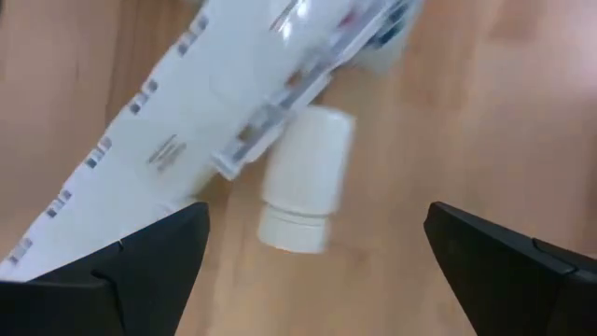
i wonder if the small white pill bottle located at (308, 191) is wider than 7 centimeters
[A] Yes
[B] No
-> [B]
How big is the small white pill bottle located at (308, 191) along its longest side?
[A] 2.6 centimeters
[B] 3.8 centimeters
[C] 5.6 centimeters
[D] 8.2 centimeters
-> [D]
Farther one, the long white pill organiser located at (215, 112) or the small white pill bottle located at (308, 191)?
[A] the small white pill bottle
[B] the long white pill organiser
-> [A]
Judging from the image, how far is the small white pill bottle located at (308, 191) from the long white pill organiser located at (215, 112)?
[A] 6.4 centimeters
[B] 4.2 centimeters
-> [A]
